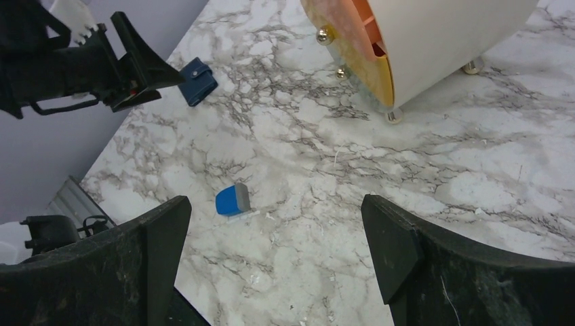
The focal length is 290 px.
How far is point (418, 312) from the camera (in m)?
0.089
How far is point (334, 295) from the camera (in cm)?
36.8
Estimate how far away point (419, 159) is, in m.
0.389
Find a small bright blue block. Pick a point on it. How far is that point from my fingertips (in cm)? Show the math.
Where the fingertips would meet: at (276, 201), depth ≈ 14.9 cm
Small bright blue block: at (232, 198), depth ≈ 45.7 cm
Ahead = object depth − fingertip depth = 45.7 − 14.9 = 30.8 cm
Right of the fingertips ≈ -8.1 cm
Down from the fingertips ≈ 3.4 cm
Straight-line distance = √(ahead² + right² + down²) = √(30.8² + (-8.1)² + 3.4²) = 32.0 cm
